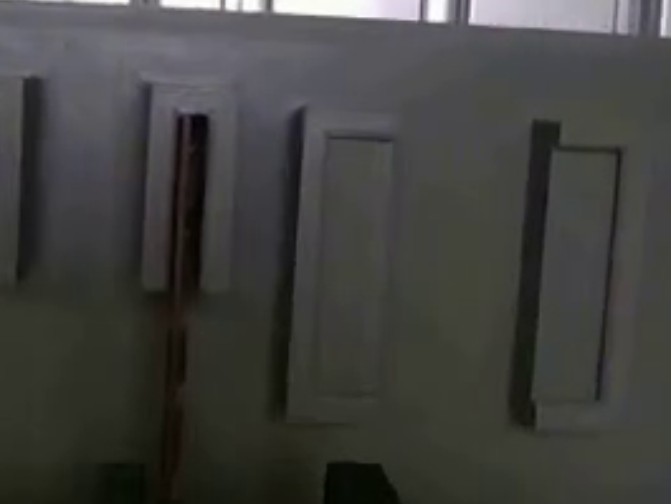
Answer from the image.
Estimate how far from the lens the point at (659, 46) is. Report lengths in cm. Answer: Maybe 20.3 centimeters.
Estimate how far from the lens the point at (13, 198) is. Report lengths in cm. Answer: Maybe 17.2 centimeters.
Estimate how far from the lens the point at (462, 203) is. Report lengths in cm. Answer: Maybe 19.8 centimeters.
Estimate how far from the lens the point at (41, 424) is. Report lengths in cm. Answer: Maybe 18.7 centimeters.
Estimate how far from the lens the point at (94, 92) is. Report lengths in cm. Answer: Maybe 17.8 centimeters.
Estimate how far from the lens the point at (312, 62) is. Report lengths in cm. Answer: Maybe 18.7 centimeters.
